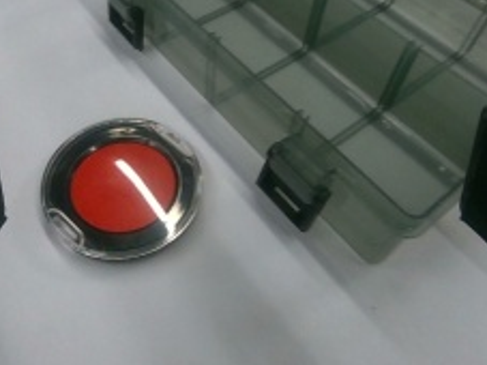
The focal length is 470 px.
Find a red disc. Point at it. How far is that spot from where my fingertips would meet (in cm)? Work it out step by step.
Where the fingertips would meet: at (233, 160), depth ≈ 11.2 cm
Red disc: at (123, 179), depth ≈ 18.5 cm
Forward = object depth − fingertip depth = 18.5 − 11.2 = 7.3 cm
Right of the fingertips ≈ -3.8 cm
Down from the fingertips ≈ 1.2 cm
Total distance = √(forward² + right² + down²) = √(7.3² + (-3.8)² + 1.2²) = 8.3 cm
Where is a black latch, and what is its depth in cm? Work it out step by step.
Position in the image: (299, 194)
Edge pixels: (268, 158), (318, 211)
Apparent span = √((318 − 268)² + (211 − 158)²) = 73 px
True span ≈ 2.5 cm
Distance from the camera = focal length × true span / apparent span = 470 × 2.5 / 73 = 16.1 cm
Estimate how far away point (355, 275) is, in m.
0.17
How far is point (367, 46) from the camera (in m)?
0.20
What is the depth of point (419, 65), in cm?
18.6
